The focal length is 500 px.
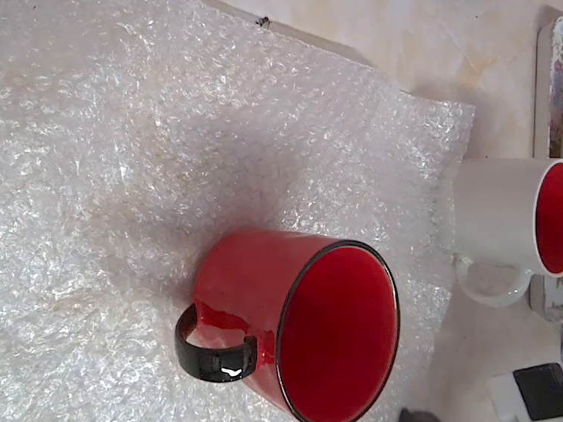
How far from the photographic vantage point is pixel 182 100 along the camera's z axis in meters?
0.286

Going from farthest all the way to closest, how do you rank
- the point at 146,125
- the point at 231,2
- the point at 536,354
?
the point at 536,354 > the point at 231,2 > the point at 146,125

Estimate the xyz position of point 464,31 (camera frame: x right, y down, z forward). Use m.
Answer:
(0.158, -0.152, 0.477)

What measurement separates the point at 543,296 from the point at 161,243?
1.444 feet

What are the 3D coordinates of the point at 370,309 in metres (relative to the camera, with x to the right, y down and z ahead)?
(0.047, 0.051, 0.305)

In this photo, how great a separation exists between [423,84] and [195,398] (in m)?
0.295

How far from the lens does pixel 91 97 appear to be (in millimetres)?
249

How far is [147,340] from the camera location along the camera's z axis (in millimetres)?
283

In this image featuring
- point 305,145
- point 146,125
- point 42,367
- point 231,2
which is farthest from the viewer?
point 305,145

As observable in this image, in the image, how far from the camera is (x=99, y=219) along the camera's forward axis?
0.259 metres

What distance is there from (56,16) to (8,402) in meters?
0.182

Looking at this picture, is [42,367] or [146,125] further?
[146,125]

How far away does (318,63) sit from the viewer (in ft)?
1.173

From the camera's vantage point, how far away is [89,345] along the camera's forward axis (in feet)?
0.855

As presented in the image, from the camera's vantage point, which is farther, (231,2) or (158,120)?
(231,2)

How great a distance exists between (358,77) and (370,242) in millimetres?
117

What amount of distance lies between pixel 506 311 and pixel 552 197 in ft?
0.436

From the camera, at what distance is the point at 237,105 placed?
0.313 meters

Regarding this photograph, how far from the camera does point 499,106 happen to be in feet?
1.706

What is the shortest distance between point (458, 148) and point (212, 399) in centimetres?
29.7

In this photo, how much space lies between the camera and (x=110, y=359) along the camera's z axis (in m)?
0.269

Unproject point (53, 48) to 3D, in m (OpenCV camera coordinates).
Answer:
(-0.115, -0.077, 0.234)

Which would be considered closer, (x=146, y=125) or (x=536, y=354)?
(x=146, y=125)
